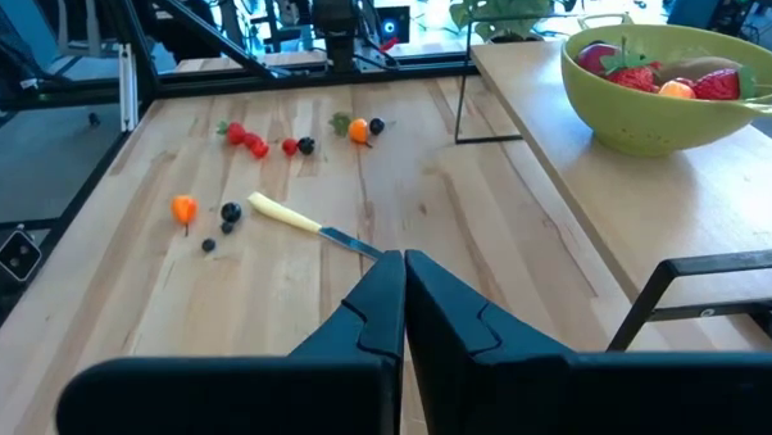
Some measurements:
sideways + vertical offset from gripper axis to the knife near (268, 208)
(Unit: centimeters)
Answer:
left: 13.7 centimeters; down: 13.1 centimeters
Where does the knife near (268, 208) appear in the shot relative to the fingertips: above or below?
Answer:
above
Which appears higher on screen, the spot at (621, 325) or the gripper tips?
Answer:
the gripper tips
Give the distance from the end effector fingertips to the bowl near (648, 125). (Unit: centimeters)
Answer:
about 26.3 centimeters
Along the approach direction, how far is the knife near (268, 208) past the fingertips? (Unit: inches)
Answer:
about 15.0 inches
